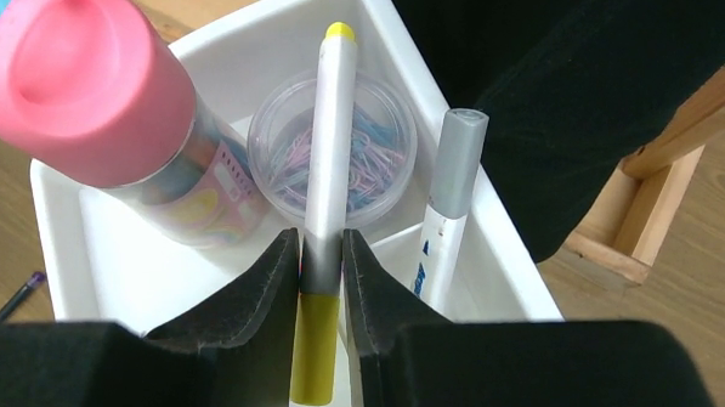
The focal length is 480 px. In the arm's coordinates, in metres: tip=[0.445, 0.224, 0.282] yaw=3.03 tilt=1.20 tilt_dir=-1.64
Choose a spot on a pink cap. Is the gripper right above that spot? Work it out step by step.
Pink cap: at (75, 83)
Where the gripper would land: (320, 240)
Offset right in the picture ≈ -0.043 m
Offset up in the picture ≈ 0.020 m
Picture right, in the arm's axes = (cos(yaw), sin(yaw)) = (cos(3.03), sin(3.03)) = (-0.994, 0.111)
Picture up, in the arm's axes = (-sin(yaw), cos(yaw)) = (-0.111, -0.994)
Move = offset right × picture right + offset up × picture up = -0.043 × (-0.994, 0.111) + 0.020 × (-0.111, -0.994) = (0.041, -0.025) m
Goal = tip + move = (0.445, 0.224) + (0.041, -0.025) = (0.486, 0.199) m
Length of the move = √(0.041² + (-0.025)²) = 0.048 m
Lined up (within 0.02 m)? 0.048 ≥ 0.02, so no
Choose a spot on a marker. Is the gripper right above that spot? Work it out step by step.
Marker: at (464, 126)
Where the gripper would land: (320, 240)
Offset right in the picture ≈ 0.042 m
Offset up in the picture ≈ 0.025 m
Picture right, in the arm's axes = (cos(yaw), sin(yaw)) = (cos(3.03), sin(3.03)) = (-0.994, 0.111)
Picture up, in the arm's axes = (-sin(yaw), cos(yaw)) = (-0.111, -0.994)
Move = offset right × picture right + offset up × picture up = 0.042 × (-0.994, 0.111) + 0.025 × (-0.111, -0.994) = (-0.045, -0.020) m
Goal = tip + move = (0.445, 0.224) + (-0.045, -0.020) = (0.400, 0.204) m
Length of the move = √((-0.045)² + (-0.020)²) = 0.049 m
Lined up (within 0.02 m)? 0.049 ≥ 0.02, so no
